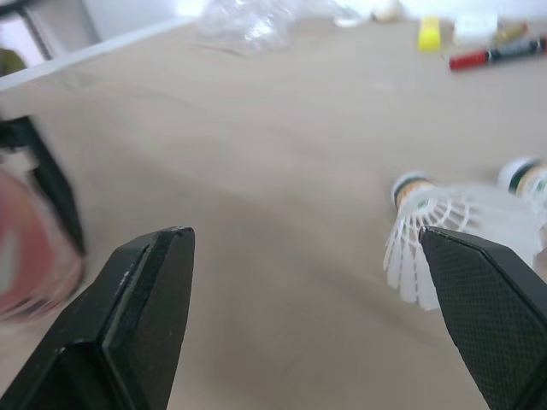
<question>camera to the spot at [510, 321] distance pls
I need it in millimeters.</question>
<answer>64</answer>
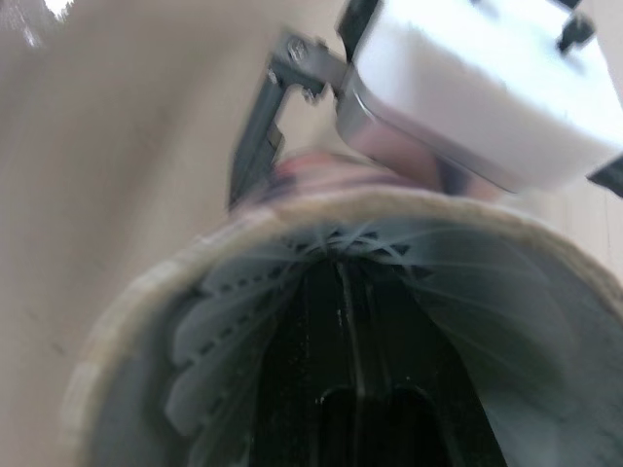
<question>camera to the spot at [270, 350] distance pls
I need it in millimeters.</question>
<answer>63</answer>
